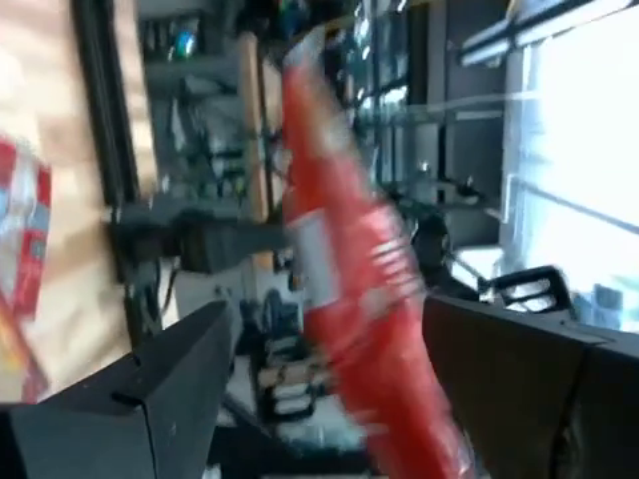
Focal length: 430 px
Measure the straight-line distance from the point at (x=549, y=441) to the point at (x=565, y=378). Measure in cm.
Just about 0.9 centimeters.
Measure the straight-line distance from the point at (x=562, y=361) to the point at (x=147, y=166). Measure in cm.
Just about 65.8 centimeters.
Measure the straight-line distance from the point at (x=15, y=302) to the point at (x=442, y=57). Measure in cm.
Just about 397.0 centimeters.
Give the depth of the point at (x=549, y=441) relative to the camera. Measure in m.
I'd say 0.064 meters.
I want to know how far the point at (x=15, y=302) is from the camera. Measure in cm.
That's 39.1 centimeters.
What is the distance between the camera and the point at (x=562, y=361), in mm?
Roughly 66 millimeters.
